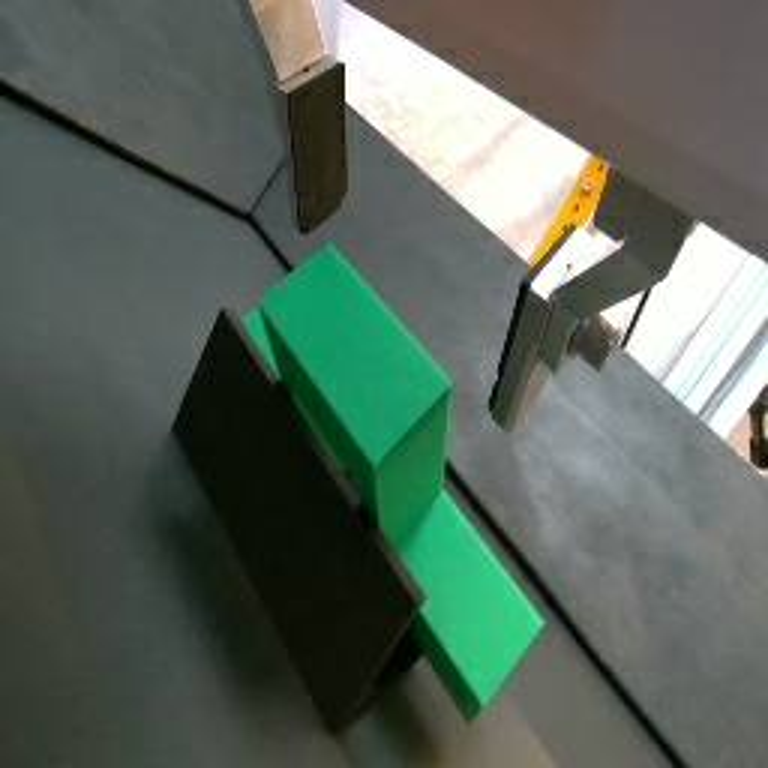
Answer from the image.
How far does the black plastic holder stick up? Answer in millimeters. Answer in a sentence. The black plastic holder stands 48 mm high.
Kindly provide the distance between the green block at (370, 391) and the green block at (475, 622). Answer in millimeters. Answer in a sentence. distance from the green block at (370, 391) to the green block at (475, 622) is roughly 74 mm
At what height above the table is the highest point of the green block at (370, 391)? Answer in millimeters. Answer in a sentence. Measured up from the table, the highest point of the green block at (370, 391) is at 91 mm.
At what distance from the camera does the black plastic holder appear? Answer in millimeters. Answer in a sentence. The camera depth at the black plastic holder is 155 mm.
